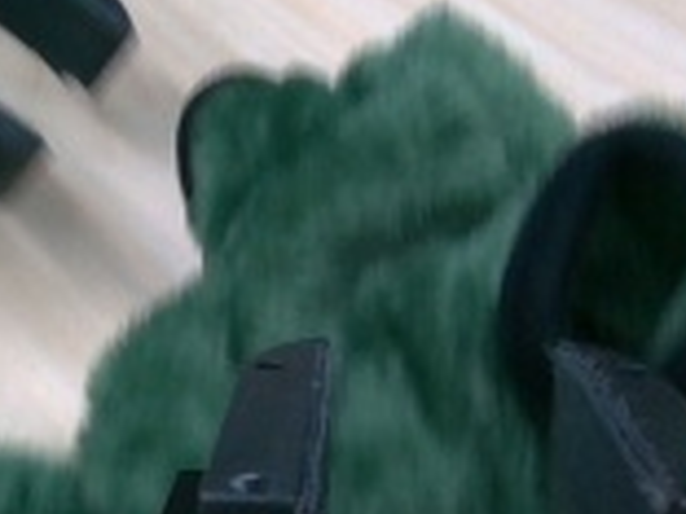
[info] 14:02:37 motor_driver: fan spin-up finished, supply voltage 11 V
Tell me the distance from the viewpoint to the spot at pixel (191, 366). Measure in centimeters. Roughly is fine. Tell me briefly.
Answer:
I'd estimate 17 centimetres.
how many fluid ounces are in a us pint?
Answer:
there are 16 us fluid ounces in a us pint.
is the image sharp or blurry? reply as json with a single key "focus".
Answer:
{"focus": "blurry"}
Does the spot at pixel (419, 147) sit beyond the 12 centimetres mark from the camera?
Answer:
Yes
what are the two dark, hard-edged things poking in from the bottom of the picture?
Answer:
gripper fingers
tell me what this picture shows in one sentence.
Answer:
a blurry close-up of something green and furry with dark trim, lying on a pale surface with a gripper's dark fingers in front of it.
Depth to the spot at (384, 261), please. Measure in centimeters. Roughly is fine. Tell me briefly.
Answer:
Close to 17 centimetres.
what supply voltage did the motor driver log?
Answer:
11 V
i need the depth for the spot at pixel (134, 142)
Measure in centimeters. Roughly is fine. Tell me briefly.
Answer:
I'd estimate 28 centimetres.
